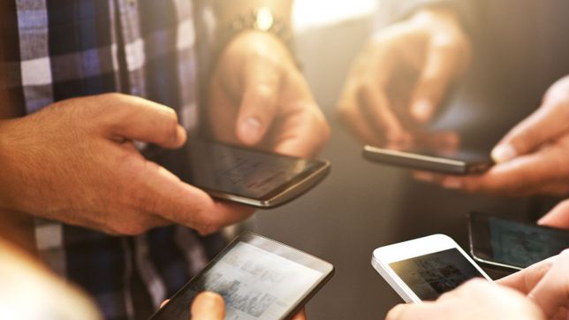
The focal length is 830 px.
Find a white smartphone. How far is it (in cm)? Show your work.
Position in the image: (425, 267)
Edges: (373, 267), (482, 270)
Size in pixels = √((482 - 373)² + (270 - 267)²) = 109 px
Physical size ≈ 6.4 cm
Depth = focal length · physical size / size in pixels = 830 · 6.4 / 109 = 48.7 cm
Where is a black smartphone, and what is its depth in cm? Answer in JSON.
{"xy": [246, 300], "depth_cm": 45.5}
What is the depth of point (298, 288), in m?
0.465
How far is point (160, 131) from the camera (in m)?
0.520
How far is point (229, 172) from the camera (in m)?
0.548
